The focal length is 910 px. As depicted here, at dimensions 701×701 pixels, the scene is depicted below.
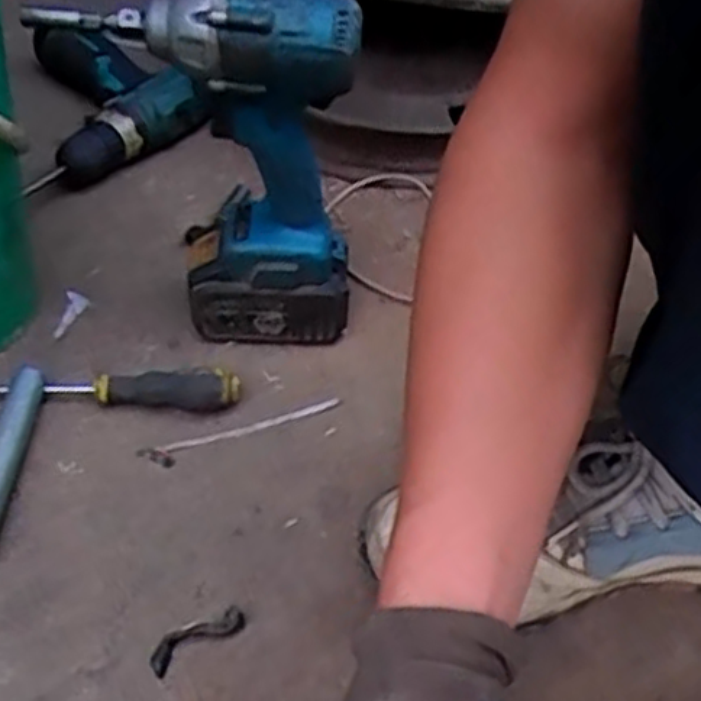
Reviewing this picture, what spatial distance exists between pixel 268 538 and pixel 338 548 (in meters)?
0.043

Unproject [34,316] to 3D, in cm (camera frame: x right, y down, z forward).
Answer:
(-23.1, -2.5, 67.1)

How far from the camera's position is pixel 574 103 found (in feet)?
1.107

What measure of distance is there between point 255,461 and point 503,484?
0.981 feet

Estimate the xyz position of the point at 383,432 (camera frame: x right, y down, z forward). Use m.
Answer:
(0.022, 0.055, 0.611)

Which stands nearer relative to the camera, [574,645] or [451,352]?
[451,352]

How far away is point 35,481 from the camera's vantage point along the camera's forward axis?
57.6 cm

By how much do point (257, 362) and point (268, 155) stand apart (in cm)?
15.2

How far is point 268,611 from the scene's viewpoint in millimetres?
519

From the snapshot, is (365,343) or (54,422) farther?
(365,343)

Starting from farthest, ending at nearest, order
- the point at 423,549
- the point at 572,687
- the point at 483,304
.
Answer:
the point at 572,687, the point at 483,304, the point at 423,549

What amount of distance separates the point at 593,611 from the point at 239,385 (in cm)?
26.7

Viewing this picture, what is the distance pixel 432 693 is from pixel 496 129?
0.690ft

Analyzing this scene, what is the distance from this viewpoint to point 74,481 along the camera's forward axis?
0.578 metres

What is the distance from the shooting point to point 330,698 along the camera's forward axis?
488mm

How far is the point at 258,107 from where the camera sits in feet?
1.768

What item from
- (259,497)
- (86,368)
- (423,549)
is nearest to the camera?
(423,549)

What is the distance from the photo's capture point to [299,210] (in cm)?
61.2

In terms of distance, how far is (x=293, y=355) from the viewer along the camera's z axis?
0.660m

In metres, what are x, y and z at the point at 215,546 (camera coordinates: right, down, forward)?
(-0.081, 0.117, 0.544)

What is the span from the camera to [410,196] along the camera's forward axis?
80.2 centimetres

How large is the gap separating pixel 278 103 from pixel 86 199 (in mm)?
306

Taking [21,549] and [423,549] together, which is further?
[21,549]
